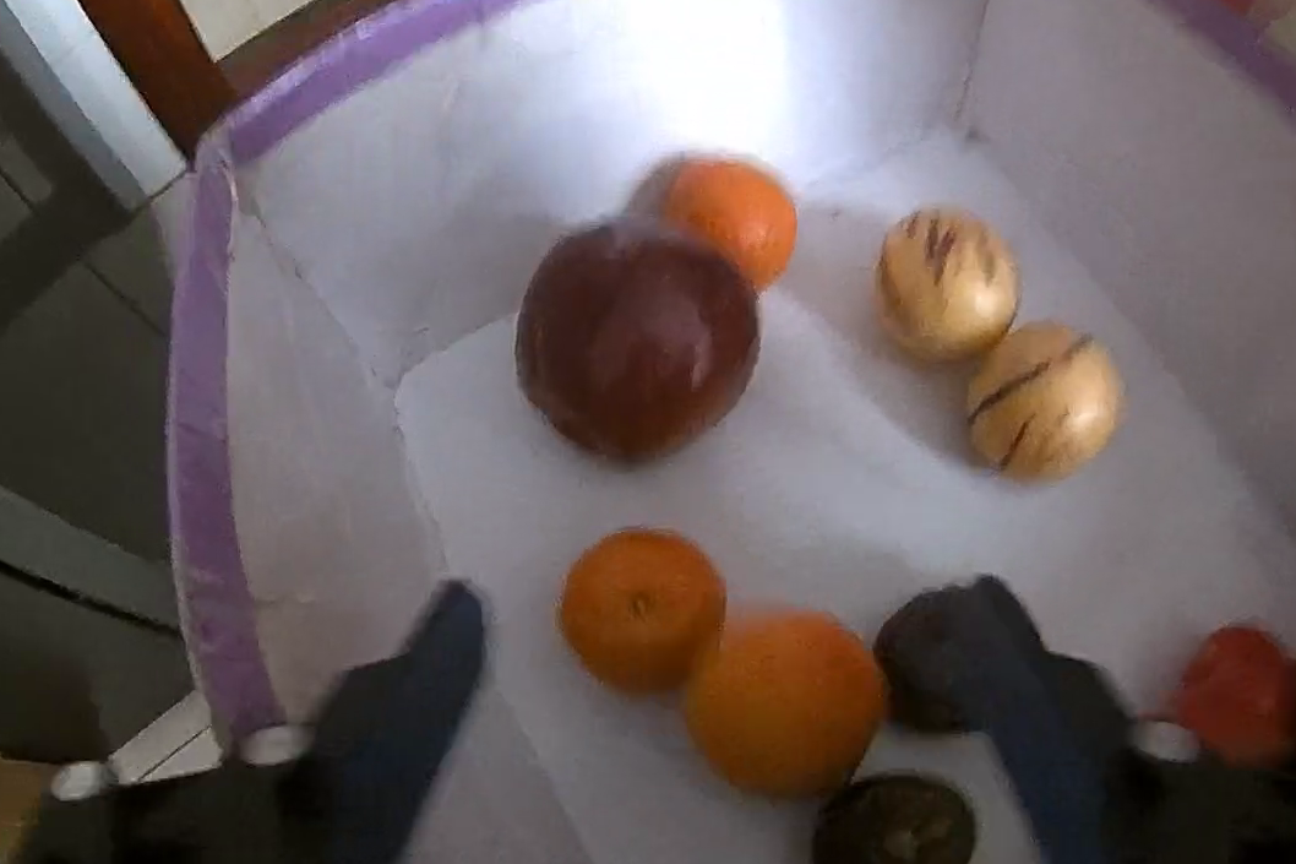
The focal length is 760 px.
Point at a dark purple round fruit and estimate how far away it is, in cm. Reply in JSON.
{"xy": [641, 325], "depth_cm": 17.3}
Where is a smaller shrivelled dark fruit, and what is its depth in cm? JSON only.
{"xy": [893, 838], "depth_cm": 15.2}
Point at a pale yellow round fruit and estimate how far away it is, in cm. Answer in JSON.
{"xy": [1043, 402], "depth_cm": 18.5}
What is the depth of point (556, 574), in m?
0.205
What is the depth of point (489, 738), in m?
0.167
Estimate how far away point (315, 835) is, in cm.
6.3
